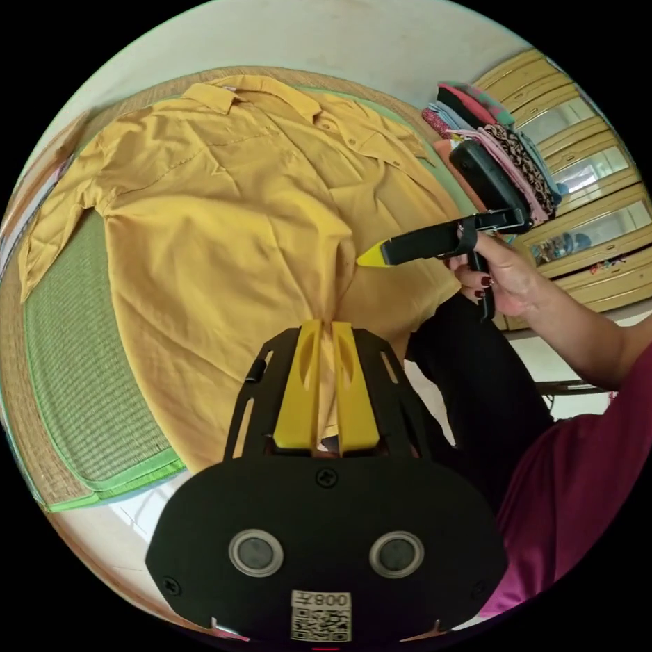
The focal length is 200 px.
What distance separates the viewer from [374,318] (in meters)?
0.214

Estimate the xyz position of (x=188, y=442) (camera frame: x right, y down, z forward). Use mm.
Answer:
(-118, 99, 125)

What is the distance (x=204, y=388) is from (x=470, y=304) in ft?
1.310

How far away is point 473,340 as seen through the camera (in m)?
0.273

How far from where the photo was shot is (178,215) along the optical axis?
0.532 ft

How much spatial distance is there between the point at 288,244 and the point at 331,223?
59mm

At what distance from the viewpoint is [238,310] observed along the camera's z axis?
173 millimetres

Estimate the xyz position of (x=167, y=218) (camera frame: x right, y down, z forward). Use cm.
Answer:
(-17.9, -12.2, 15.8)

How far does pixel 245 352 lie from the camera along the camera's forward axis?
0.165 m

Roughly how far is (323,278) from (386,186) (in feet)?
0.831

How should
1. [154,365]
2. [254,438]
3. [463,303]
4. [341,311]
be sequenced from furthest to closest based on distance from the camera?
[463,303] > [341,311] > [154,365] > [254,438]

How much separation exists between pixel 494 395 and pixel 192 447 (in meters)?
0.401

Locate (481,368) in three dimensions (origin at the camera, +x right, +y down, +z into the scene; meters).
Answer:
(0.256, 0.069, 0.258)

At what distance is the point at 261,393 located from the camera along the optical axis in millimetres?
77

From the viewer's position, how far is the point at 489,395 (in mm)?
237

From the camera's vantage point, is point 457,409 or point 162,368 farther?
point 457,409

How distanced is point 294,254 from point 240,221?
0.070 metres

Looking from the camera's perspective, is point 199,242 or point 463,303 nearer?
point 199,242

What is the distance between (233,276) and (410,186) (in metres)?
0.373

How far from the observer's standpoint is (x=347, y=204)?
0.256 metres

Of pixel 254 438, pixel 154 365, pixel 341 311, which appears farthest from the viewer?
pixel 341 311

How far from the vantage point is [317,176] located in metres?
0.252

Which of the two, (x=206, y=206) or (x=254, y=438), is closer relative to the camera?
(x=254, y=438)
